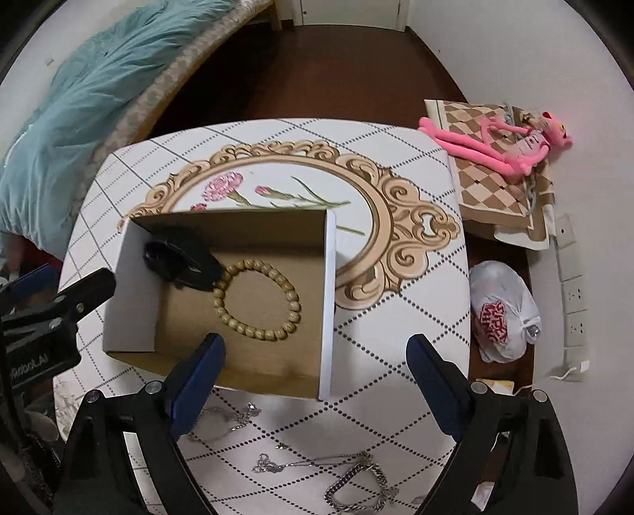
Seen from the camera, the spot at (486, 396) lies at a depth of 60 mm.
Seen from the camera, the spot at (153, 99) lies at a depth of 390 mm.
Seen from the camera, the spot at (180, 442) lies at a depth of 176 mm.
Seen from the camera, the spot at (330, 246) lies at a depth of 149 mm.
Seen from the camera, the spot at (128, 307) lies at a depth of 169 mm.
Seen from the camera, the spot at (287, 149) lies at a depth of 263 mm.
